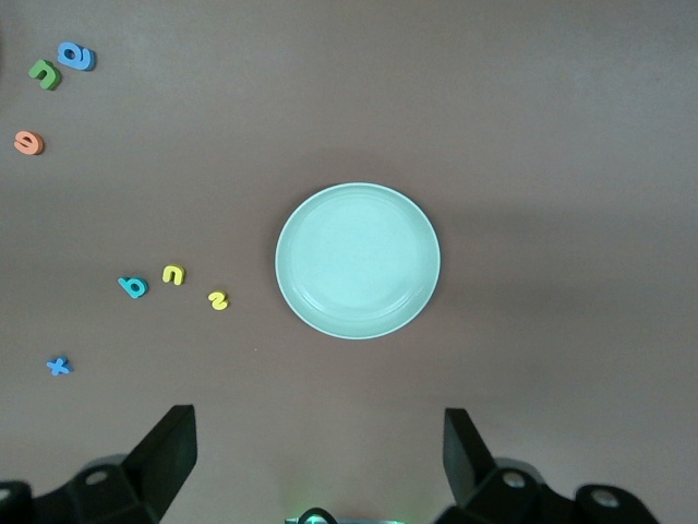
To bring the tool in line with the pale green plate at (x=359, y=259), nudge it right.
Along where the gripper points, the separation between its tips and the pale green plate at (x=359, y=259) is 0.37 m.
